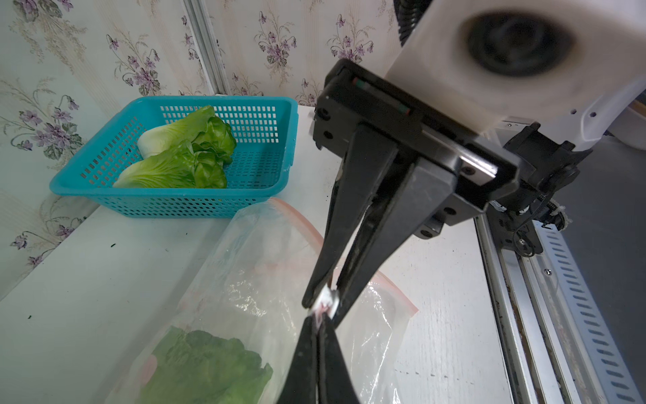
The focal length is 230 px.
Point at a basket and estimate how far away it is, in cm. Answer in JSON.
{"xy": [261, 118], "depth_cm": 50.4}
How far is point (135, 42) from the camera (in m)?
0.501
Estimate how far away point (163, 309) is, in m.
0.325
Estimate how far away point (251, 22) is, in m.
0.617
